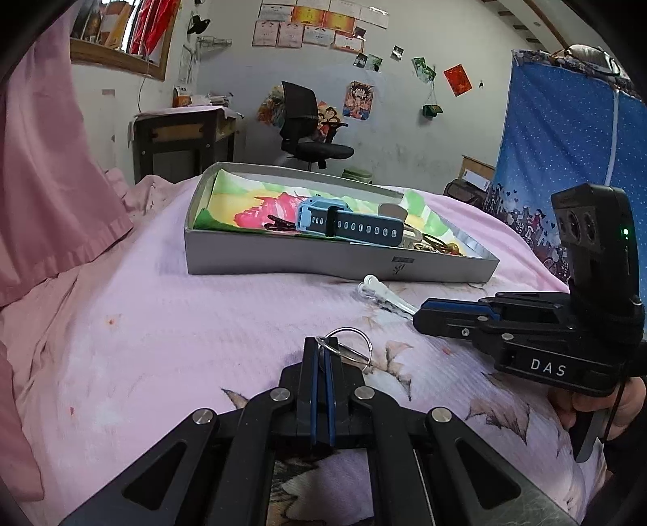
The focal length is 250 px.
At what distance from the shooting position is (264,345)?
0.117 metres

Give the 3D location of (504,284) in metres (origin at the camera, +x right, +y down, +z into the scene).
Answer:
(0.289, 0.004, 0.312)

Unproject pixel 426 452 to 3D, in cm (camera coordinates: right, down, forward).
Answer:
(3.4, 5.5, 6.1)

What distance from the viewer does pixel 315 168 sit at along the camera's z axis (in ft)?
6.302

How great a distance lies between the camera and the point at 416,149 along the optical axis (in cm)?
216.4

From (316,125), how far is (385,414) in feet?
7.242

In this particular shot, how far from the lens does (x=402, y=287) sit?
0.207m

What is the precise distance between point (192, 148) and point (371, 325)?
1060mm

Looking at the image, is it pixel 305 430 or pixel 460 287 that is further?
pixel 460 287

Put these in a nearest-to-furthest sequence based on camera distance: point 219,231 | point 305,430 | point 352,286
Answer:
point 305,430 → point 219,231 → point 352,286

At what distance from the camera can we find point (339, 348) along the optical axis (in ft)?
0.403

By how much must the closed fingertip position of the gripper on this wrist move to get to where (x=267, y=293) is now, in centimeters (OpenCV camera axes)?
(-3.2, -2.7, 2.0)

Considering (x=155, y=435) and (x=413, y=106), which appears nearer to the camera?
(x=155, y=435)

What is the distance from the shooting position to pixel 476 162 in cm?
144.9

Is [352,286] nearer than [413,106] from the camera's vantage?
Yes

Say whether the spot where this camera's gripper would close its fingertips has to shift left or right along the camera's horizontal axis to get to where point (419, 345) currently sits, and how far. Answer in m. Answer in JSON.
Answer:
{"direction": "right", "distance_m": 0.060}

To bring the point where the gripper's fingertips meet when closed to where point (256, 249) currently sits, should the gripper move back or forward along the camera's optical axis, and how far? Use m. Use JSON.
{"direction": "forward", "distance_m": 0.025}

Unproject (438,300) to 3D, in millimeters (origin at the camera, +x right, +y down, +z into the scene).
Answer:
(84, 13, 163)

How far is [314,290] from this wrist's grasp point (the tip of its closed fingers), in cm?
4.3

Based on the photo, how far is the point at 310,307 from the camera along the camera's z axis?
147mm

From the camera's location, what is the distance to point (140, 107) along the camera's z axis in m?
0.666

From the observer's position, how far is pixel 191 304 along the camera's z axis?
13.2cm

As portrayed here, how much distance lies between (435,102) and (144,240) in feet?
9.195

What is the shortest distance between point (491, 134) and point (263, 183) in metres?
3.268

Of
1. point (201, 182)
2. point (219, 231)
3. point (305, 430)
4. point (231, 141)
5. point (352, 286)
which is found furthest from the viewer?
point (231, 141)

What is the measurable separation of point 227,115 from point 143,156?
16.07 inches

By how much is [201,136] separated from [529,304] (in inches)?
43.82
